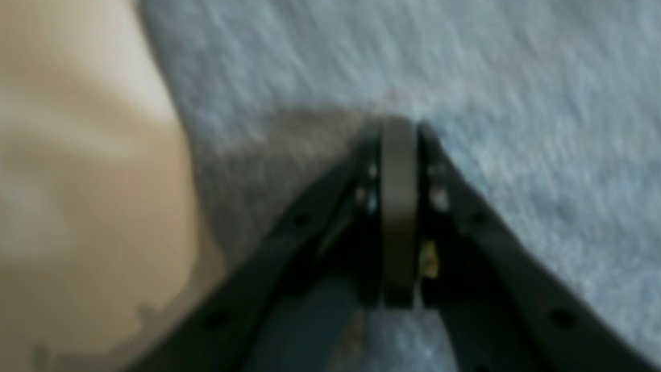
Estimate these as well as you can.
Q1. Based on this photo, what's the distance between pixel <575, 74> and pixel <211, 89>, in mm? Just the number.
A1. 98

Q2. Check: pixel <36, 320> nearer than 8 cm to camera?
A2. Nope.

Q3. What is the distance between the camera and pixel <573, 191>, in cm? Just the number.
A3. 10.4

